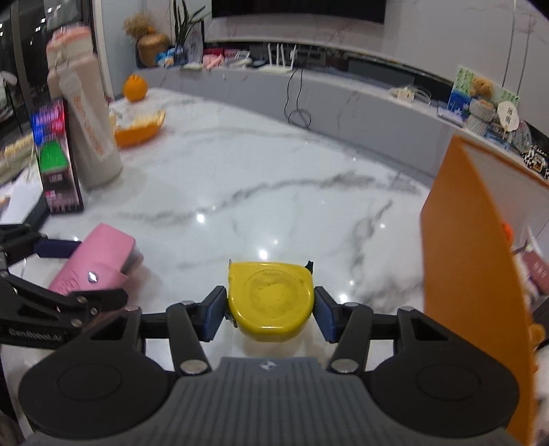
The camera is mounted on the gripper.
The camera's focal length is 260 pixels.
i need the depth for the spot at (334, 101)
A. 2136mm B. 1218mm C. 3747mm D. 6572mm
B. 1218mm
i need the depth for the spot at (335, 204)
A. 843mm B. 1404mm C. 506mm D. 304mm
D. 304mm
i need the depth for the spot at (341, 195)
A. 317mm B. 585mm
A. 317mm
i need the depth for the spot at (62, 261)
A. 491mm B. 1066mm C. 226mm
C. 226mm
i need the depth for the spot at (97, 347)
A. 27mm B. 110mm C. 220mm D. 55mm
D. 55mm
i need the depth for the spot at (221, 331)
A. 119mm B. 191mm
B. 191mm
